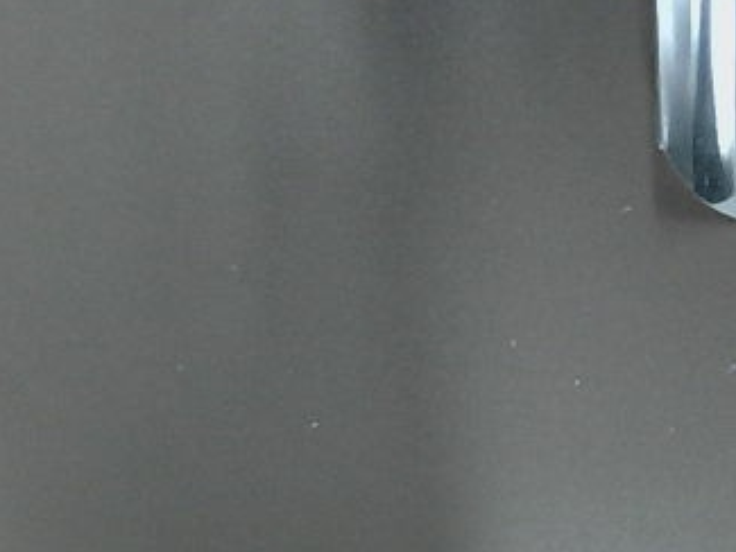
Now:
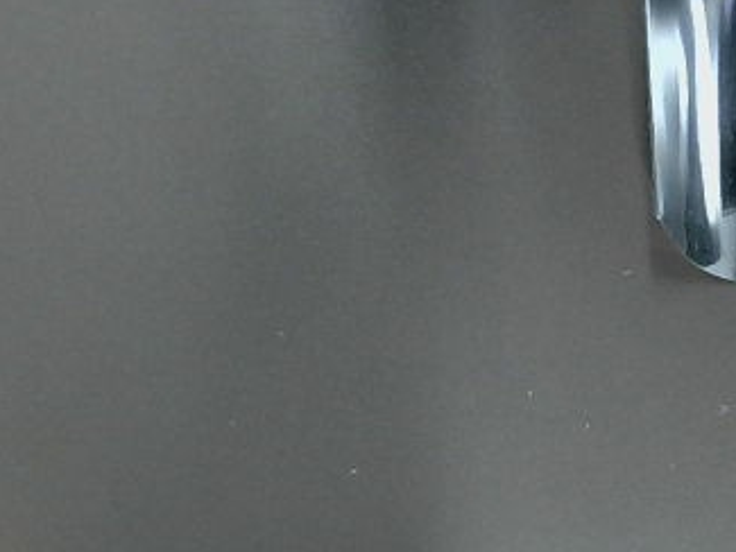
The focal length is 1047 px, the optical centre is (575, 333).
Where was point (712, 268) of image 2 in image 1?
[723, 206]
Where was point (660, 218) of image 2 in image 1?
[664, 147]
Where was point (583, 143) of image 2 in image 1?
[580, 59]
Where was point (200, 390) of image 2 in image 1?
[144, 330]
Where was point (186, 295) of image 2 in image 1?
[128, 223]
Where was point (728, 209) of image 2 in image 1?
out of view
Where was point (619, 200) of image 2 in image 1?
[620, 126]
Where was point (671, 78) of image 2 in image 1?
out of view
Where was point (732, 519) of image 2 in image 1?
out of view
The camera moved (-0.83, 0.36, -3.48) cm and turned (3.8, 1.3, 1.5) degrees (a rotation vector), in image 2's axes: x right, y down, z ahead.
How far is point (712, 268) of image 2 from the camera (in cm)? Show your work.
In image 1: (723, 206)
Lens distortion: small
Without the rotation = (723, 206) rotated by (-3.8, -1.3, -1.5) degrees = (696, 273)
Shift in x = 696 − 712 = -16 px
Pixels from centre = 696 − 575 = 121 px
Depth = (focal length × move right − pixels from centre × move ahead) / shift = (1047 × (-0.83) − 121 × (-3.48)) / (-16) = (-869.01 − (-421.08)) / (-16) = -447.93 / (-16) = 28.0 cm
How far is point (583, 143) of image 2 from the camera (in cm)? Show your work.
In image 1: (580, 59)
Lens distortion: small
Without the rotation = (580, 59) rotated by (-3.8, -1.3, -1.5) degrees = (550, 132)
Shift in x = 550 − 583 = -33 px
Pixels from centre = 550 − 575 = -25 px
Depth = (focal length × move right − pixels from centre × move ahead) / shift = (1047 × (-0.83) − (-25) × (-3.48)) / (-33) = (-869.01 − 87) / (-33) = -956.01 / (-33) = 29.0 cm
